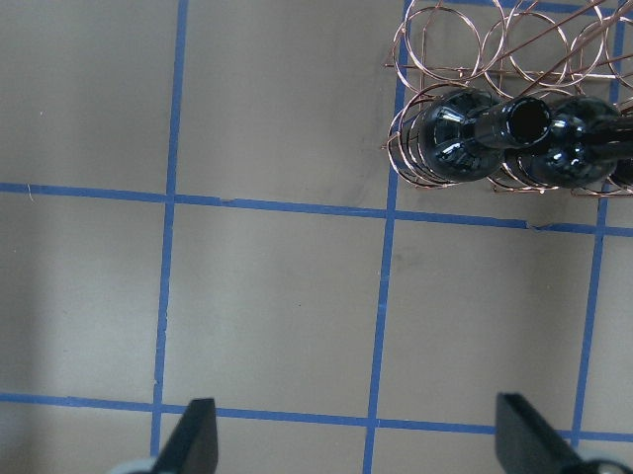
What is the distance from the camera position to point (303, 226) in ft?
1.661

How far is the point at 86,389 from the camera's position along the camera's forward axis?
51.5 centimetres

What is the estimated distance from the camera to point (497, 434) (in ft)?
0.472

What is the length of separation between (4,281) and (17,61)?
0.794 ft

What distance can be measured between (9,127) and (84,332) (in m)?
0.239

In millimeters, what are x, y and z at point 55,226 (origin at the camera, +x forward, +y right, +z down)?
(503, -294, -8)

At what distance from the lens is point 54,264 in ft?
1.659

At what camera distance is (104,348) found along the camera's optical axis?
0.512 m

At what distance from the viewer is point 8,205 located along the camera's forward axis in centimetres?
50.1

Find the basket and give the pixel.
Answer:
(465, 70)

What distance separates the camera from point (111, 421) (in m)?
0.518

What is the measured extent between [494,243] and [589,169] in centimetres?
18.9

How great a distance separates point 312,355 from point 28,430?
336mm

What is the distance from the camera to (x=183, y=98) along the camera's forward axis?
496 mm

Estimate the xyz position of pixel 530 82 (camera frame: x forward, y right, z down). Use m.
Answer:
(0.499, 0.228, -0.166)
